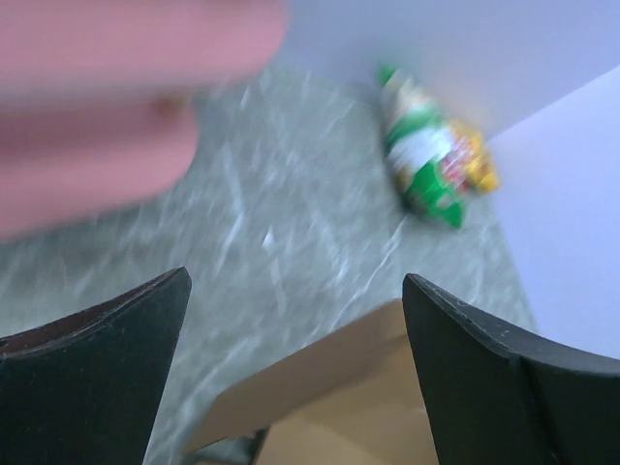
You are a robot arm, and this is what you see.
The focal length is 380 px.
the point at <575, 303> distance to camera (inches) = 28.8
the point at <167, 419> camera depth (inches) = 11.9
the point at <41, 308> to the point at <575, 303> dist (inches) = 33.7
